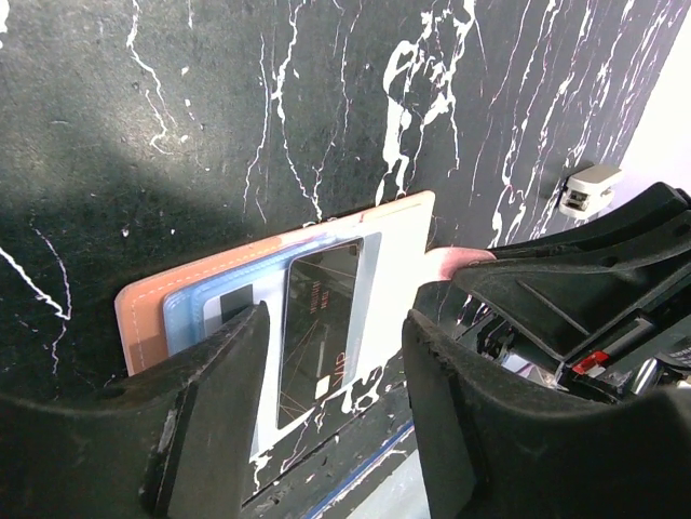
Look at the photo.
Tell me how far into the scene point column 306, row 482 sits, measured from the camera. 26.6 cm.
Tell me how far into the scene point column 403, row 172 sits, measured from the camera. 19.4 cm.
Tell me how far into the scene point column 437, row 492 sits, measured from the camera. 9.5 cm.
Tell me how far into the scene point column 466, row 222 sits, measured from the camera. 27.1 cm.
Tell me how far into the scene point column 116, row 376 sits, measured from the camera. 12.8 cm.
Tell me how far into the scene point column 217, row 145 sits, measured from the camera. 12.0 cm.
